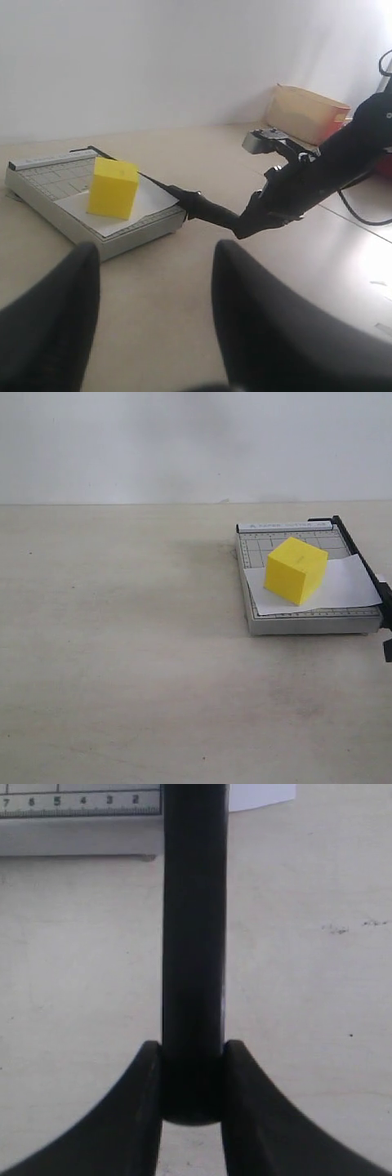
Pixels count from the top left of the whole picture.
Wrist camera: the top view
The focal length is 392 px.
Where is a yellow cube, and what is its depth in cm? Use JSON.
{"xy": [114, 188], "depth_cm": 52.2}
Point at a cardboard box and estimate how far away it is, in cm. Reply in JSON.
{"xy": [303, 115], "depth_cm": 135.8}
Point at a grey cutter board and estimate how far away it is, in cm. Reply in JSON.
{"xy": [45, 176], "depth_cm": 59.8}
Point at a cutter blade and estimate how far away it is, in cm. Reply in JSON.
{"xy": [208, 210], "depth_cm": 59.1}
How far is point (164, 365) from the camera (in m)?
0.397
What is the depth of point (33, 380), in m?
0.065
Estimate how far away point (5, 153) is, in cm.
71.5
